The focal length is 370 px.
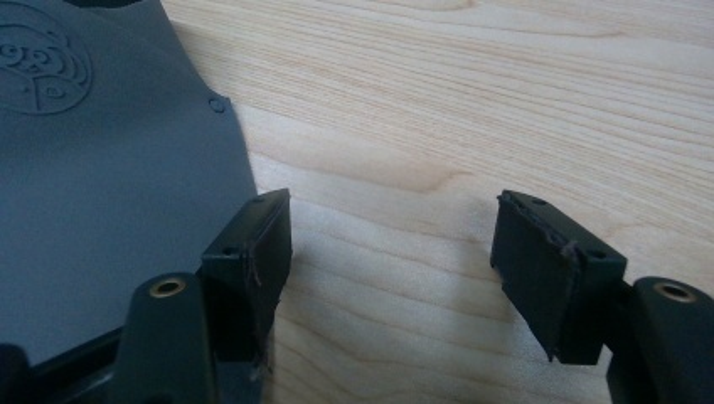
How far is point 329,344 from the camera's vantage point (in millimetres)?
100

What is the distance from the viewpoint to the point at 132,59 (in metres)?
0.10

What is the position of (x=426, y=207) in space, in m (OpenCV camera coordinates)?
(0.023, 0.002, 0.120)

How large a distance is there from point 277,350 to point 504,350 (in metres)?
0.06

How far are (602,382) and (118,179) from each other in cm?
13.5

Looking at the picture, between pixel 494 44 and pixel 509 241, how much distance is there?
108 millimetres

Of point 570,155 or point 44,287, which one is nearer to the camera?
point 44,287

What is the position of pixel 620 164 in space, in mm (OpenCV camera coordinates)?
(93, -13, 128)

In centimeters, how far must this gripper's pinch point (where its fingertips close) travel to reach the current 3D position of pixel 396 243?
0.8

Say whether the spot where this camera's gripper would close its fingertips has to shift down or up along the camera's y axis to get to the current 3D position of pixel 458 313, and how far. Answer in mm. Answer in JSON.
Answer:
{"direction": "down", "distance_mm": 25}

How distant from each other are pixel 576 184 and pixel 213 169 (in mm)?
121

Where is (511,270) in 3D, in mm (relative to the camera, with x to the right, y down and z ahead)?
(36, 16, 86)

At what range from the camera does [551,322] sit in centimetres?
7.1

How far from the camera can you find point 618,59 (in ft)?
0.50

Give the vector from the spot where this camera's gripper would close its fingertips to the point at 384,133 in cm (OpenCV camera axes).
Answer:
(0.2, -3.1, 2.2)

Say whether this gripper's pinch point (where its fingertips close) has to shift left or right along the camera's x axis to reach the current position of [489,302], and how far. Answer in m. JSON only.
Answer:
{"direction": "right", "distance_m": 0.029}

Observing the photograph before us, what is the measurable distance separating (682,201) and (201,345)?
0.15 metres

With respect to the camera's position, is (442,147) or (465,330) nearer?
(465,330)

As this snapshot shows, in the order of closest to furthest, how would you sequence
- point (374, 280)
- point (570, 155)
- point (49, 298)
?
1. point (49, 298)
2. point (374, 280)
3. point (570, 155)

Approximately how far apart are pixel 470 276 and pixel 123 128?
10.9cm

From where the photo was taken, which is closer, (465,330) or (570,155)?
(465,330)

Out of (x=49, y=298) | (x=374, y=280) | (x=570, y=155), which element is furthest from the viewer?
(x=570, y=155)

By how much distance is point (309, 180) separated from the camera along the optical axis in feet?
0.41

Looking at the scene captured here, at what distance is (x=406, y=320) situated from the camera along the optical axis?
10.3 centimetres

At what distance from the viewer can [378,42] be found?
159 millimetres

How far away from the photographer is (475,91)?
14.4cm

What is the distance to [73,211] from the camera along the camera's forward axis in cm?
9.0
